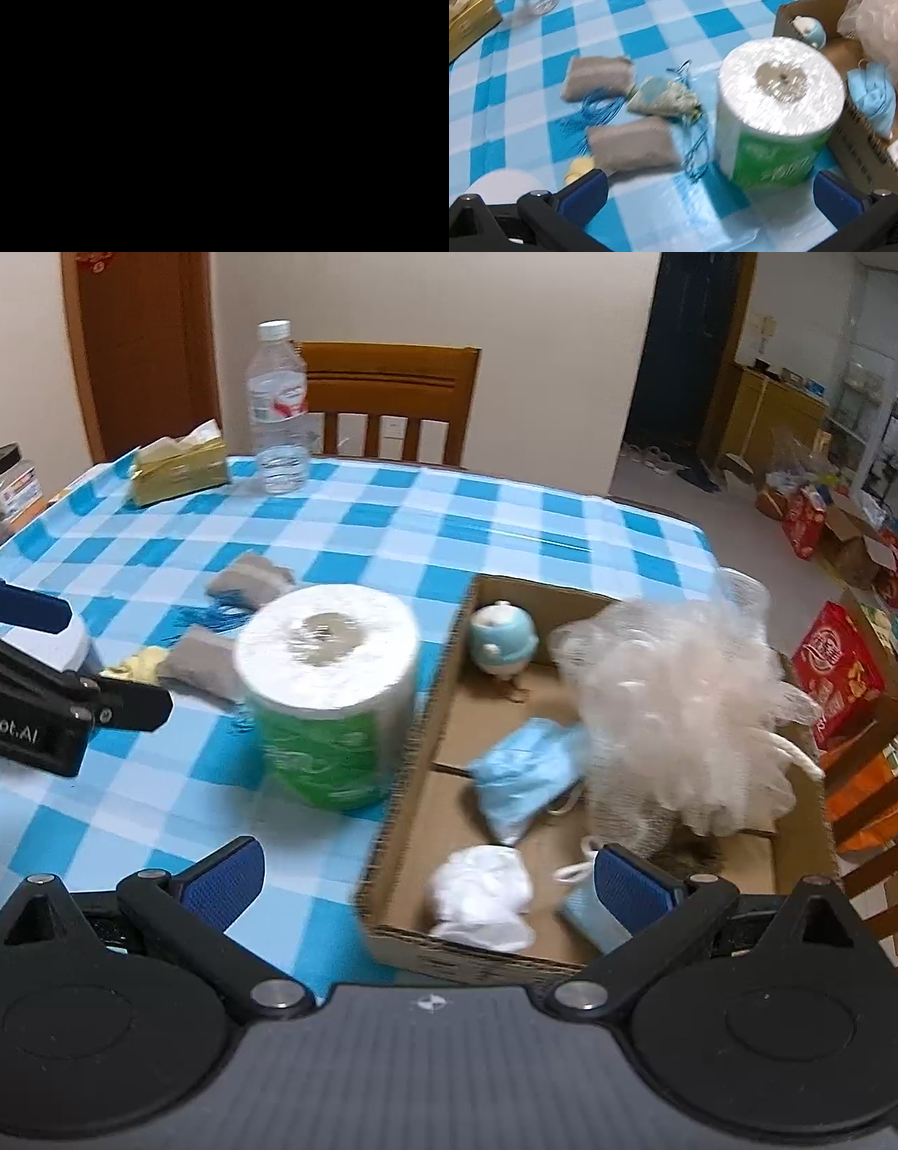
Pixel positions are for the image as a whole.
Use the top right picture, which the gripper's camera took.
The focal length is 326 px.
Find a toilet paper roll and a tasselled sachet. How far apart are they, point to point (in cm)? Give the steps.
Toilet paper roll: pixel (778, 108), depth ≈ 22.5 cm
Tasselled sachet: pixel (662, 98), depth ≈ 33.1 cm
Gap in the image plane ≈ 9.7 cm
Depth gap = 33.1 - 22.5 = 10.6 cm
Total distance = √(gap in the image plane² + depth gap²) = √(9.7² + 10.6²) = 14.4 cm
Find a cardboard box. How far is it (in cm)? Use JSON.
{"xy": [867, 152], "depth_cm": 24.9}
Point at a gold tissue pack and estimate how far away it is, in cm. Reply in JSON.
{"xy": [462, 26], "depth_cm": 39.8}
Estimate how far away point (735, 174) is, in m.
0.28
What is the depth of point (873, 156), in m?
0.24
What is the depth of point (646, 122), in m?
0.32
